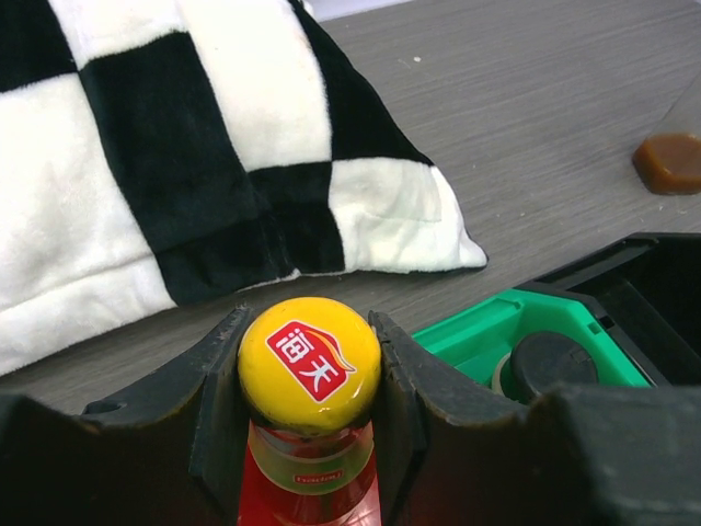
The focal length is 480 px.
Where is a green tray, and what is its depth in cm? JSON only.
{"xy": [477, 334], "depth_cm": 30.7}
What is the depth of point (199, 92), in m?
0.245
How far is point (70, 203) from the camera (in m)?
0.243
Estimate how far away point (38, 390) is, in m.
0.319
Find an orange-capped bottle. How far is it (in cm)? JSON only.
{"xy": [309, 356], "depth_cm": 10.5}
